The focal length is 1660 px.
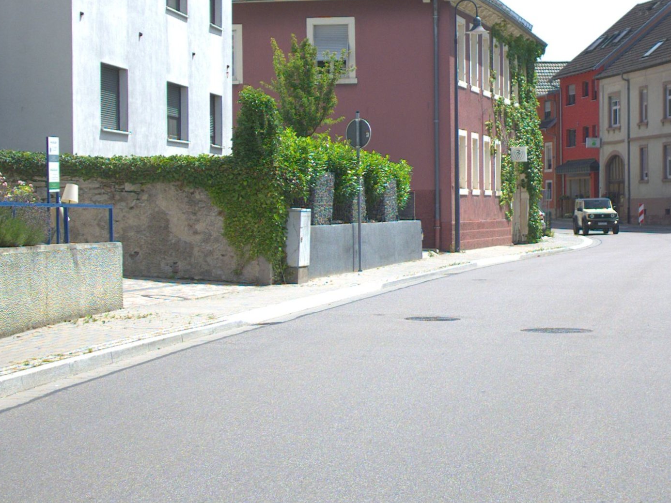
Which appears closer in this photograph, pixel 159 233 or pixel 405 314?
pixel 405 314

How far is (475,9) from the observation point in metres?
48.2

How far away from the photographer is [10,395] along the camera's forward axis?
12.5m

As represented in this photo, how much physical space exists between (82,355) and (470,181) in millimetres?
32672

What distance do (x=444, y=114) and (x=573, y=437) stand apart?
120 feet

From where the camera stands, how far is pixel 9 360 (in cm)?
1405

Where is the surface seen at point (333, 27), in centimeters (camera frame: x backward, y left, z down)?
(-4693, 6, -629)

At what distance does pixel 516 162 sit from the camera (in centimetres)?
5479

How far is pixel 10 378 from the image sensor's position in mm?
12837

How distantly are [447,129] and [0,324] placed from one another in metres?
31.9

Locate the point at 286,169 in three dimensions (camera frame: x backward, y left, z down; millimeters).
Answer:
(-27797, 816, -1357)

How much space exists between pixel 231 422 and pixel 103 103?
20.3 metres

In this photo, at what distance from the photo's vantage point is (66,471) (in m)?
9.13

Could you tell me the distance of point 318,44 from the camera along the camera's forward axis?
1599 inches

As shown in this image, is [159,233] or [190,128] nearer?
[159,233]

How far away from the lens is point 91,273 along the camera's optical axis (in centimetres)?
1899

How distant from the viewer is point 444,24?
153ft

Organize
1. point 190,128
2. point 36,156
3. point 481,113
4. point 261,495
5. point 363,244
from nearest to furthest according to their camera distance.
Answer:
point 261,495
point 36,156
point 363,244
point 190,128
point 481,113

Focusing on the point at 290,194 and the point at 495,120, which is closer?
the point at 290,194

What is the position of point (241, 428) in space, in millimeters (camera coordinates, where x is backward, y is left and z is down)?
(-10892, 618, 1153)

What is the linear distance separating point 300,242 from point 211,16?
1172 cm

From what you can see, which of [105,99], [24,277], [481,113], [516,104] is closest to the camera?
[24,277]

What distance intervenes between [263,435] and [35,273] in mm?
6673
